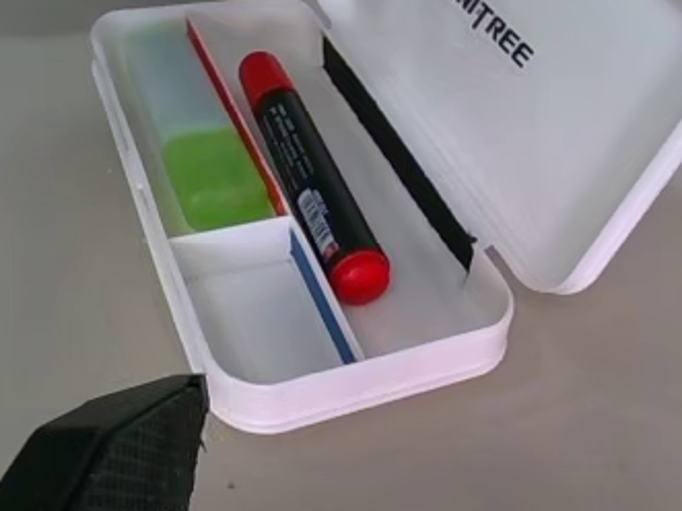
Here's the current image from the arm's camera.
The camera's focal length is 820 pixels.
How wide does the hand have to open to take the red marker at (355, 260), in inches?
About 0.7 in.
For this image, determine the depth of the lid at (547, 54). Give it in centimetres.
About 21.9 cm.
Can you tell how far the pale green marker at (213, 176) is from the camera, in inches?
About 9.5 in.
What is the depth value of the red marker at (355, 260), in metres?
About 0.220 m.
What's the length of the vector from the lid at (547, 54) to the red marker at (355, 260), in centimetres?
About 7.6 cm.
